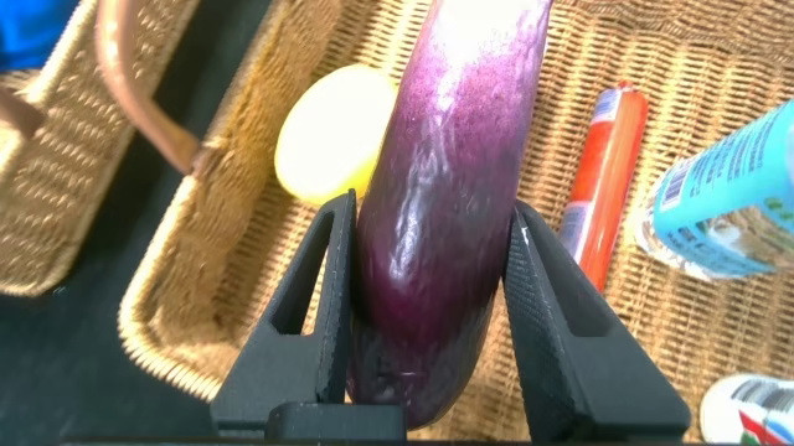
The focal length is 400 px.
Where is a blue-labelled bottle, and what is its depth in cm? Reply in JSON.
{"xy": [733, 186], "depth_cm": 15.9}
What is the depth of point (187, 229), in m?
0.194
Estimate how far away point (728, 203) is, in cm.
16.3
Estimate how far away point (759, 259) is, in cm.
17.2
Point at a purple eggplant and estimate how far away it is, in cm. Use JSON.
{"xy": [453, 186], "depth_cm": 9.7}
